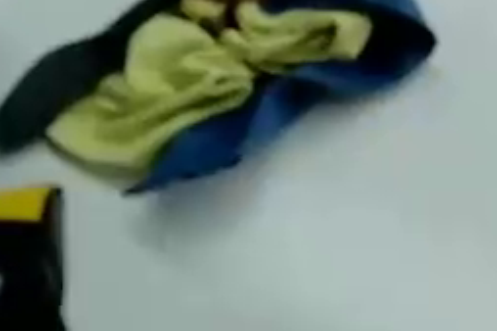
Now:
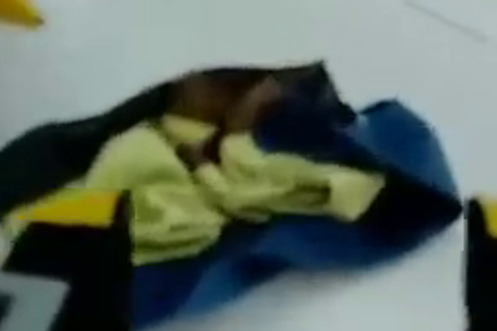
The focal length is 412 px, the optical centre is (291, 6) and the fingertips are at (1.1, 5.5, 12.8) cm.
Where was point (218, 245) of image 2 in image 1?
[253, 95]
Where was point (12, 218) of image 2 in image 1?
[54, 130]
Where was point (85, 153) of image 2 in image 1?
[116, 48]
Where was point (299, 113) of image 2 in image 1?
out of view
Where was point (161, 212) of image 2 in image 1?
[202, 74]
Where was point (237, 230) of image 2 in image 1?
[265, 80]
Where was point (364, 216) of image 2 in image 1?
[362, 53]
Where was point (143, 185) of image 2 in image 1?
[180, 56]
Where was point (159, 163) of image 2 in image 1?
[187, 37]
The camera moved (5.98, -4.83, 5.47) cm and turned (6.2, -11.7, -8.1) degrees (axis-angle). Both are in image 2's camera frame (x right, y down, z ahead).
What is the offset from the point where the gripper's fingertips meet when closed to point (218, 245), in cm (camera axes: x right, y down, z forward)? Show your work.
In image 1: (253, 95)
Lens distortion: too large to triangulate
Depth ≈ 19.4 cm
Right of the camera ≈ -4.0 cm
Down from the camera ≈ 12.9 cm
From the fingertips = (right, down, depth) − fingertips = (-4.0, 12.9, 19.4) − (1.1, 5.5, 12.8) = (-5.1, 7.4, 6.6) cm
Would closing now pinch that exact spot? no
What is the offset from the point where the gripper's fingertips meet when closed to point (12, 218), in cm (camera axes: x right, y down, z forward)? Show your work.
In image 1: (54, 130)
Lens distortion: too large to triangulate
Depth ≈ 19.5 cm
Right of the camera ≈ -18.0 cm
Down from the camera ≈ 13.7 cm
From the fingertips = (right, down, depth) − fingertips = (-18.0, 13.7, 19.5) − (1.1, 5.5, 12.8) = (-19.1, 8.2, 6.7) cm
Would closing now pinch that exact spot? no
